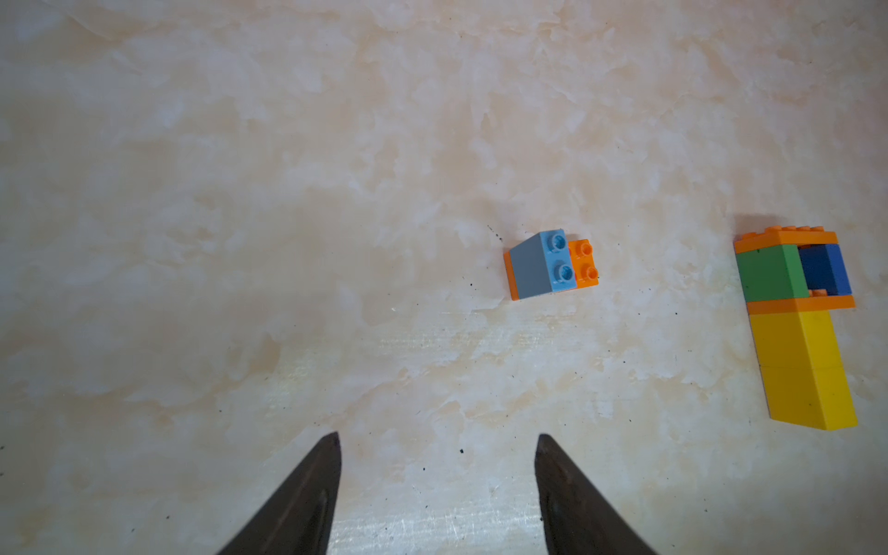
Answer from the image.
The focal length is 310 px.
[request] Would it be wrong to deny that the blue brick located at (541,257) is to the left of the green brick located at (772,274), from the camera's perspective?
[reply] yes
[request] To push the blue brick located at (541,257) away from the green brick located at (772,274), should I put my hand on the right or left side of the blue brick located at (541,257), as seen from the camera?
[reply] right
